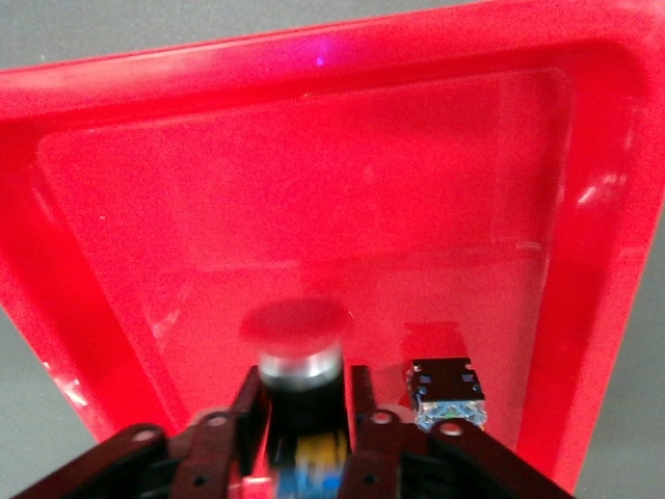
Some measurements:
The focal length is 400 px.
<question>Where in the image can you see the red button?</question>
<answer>x=293, y=321</answer>
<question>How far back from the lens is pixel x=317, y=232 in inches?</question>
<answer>7.3</answer>
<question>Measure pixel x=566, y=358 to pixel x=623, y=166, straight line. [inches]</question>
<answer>3.9</answer>
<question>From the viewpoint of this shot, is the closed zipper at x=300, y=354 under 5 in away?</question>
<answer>Not in view.</answer>
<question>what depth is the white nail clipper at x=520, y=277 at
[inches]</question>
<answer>Not in frame.</answer>
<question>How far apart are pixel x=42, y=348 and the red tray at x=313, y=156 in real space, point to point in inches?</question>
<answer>6.0</answer>
